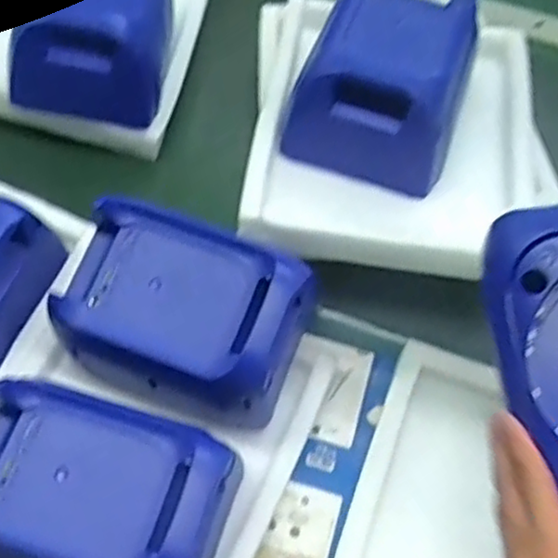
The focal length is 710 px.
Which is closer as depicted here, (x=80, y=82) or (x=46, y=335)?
(x=46, y=335)

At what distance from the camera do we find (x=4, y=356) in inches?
27.85

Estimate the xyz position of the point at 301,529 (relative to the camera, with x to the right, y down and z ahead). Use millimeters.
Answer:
(21, 240, 677)

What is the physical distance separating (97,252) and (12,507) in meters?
0.241

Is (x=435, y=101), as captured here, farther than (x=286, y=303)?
Yes

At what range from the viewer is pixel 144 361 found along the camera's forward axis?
64.0 cm

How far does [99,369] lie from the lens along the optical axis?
684mm

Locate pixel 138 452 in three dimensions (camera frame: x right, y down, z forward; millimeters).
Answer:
(-117, 144, 587)

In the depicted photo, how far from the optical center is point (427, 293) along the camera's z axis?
0.810 metres

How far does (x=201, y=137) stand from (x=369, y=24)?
0.249m

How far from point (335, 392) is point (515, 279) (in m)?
0.300

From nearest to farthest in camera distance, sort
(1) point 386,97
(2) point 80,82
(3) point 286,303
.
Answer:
(3) point 286,303 < (1) point 386,97 < (2) point 80,82

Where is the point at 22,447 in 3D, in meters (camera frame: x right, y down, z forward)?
(-0.215, 0.141, 0.592)

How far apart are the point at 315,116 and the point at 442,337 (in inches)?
11.87

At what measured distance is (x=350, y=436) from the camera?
0.726 m

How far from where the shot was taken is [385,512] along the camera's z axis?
66.2 centimetres

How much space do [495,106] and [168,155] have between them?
0.392 metres

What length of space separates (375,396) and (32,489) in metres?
0.342

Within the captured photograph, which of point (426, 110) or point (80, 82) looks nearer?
point (426, 110)

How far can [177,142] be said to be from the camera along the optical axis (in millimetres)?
893

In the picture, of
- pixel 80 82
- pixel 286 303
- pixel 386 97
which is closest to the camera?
pixel 286 303

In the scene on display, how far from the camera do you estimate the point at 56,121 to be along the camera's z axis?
2.812ft

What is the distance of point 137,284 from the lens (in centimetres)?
65.2
